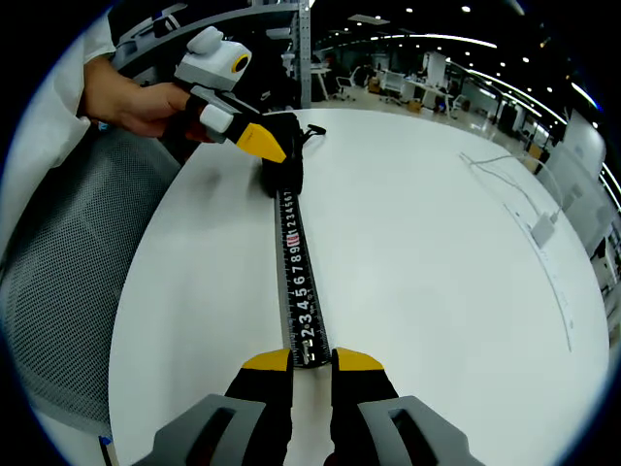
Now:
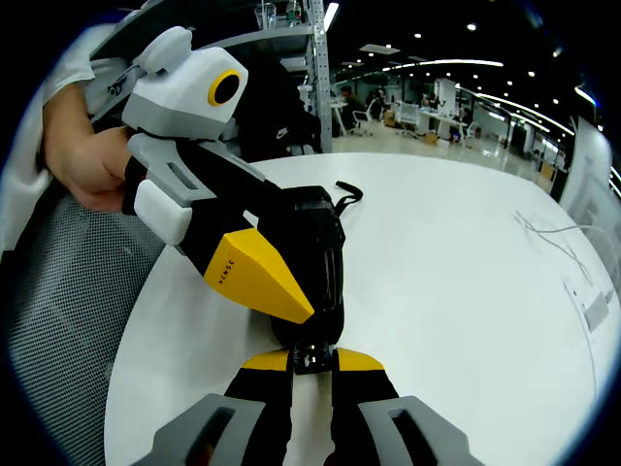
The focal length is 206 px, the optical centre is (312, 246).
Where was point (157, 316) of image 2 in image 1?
[179, 207]
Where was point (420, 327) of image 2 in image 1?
[360, 196]
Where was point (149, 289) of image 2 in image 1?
[170, 197]
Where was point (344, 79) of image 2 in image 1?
[330, 45]
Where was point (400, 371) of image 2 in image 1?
[346, 215]
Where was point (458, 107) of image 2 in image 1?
[446, 79]
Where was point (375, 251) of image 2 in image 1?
[333, 162]
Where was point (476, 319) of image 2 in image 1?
[405, 198]
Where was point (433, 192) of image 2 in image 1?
[387, 135]
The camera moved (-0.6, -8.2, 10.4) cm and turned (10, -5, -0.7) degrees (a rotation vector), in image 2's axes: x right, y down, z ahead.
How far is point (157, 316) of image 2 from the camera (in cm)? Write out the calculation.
Same point in image 1: (179, 207)
Lens distortion: too large to triangulate
Depth ≈ 15.4 cm
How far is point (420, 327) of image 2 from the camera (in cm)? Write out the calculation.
Same point in image 1: (360, 196)
Lens distortion: too large to triangulate
Depth ≈ 13.9 cm
